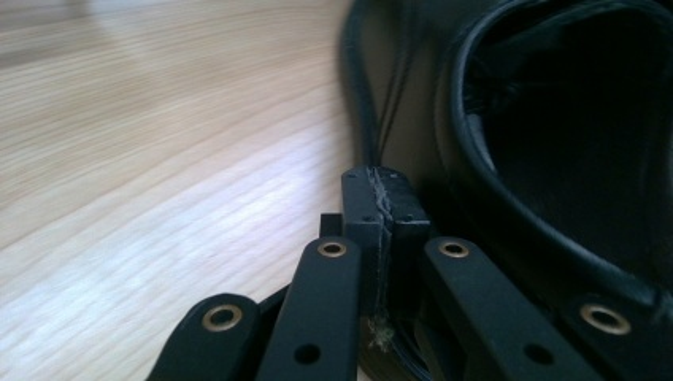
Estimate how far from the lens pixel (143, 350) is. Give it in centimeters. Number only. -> 11.7
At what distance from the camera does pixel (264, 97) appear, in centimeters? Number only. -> 17.2
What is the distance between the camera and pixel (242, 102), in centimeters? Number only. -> 16.8
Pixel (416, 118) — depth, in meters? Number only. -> 0.112
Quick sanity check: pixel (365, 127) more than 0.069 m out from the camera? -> Yes
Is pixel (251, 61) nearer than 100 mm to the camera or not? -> No
